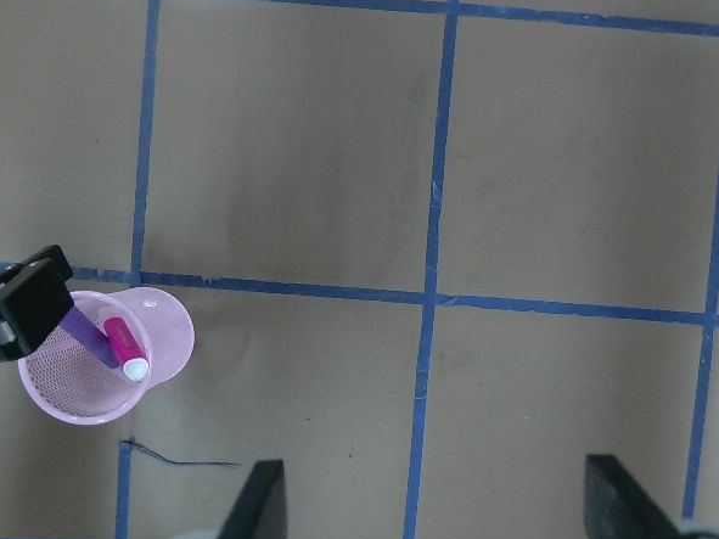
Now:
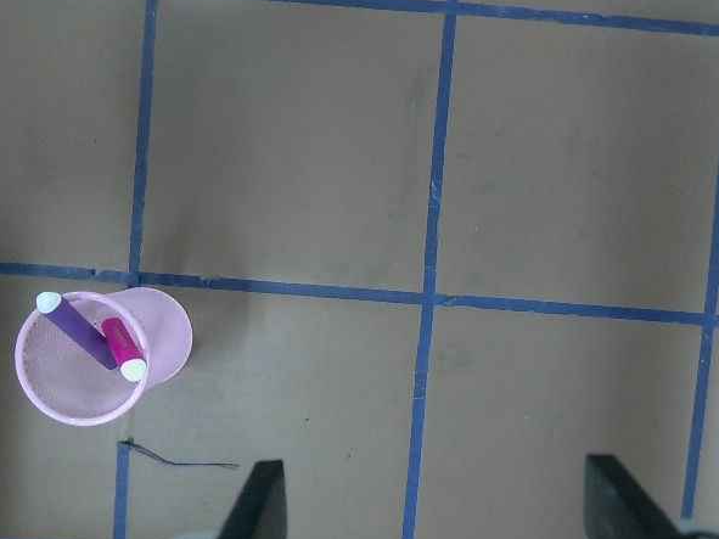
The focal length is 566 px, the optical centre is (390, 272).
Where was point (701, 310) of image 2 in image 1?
[702, 310]
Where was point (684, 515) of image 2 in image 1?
[684, 515]
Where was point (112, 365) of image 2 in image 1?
[114, 364]
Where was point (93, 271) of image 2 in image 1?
[95, 271]
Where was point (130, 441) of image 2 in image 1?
[132, 440]
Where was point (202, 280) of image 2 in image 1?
[204, 280]
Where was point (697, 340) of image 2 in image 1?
[698, 339]
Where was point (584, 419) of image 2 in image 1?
[585, 419]
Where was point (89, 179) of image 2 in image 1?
[91, 179]
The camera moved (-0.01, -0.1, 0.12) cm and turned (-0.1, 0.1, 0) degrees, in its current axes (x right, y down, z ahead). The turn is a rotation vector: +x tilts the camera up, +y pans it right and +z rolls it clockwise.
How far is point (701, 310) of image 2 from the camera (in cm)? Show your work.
In image 1: (702, 310)
Lens distortion: small
With the camera's turn undone = (702, 310) rotated by (0.1, -0.1, 0) degrees = (701, 309)
Parallax in y = 309 − 310 = -1 px, too small to triangulate
Depth by eye ≈ 47.7 cm
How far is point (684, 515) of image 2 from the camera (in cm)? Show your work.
In image 1: (684, 515)
Lens distortion: small
With the camera's turn undone = (684, 515) rotated by (0.1, -0.1, 0) degrees = (683, 514)
Parallax in x = 683 − 684 = -1 px, too small to triangulate
Depth by eye ≈ 48.7 cm
